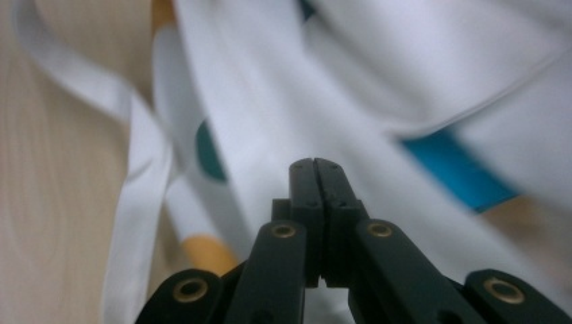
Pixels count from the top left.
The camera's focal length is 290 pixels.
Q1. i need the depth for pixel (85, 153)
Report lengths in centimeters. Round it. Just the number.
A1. 22

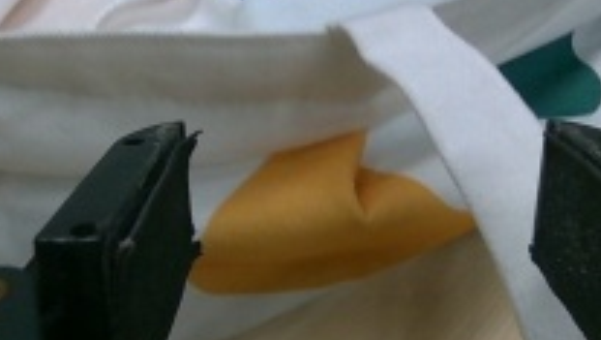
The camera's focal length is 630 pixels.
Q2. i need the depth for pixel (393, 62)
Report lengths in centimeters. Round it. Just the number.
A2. 14

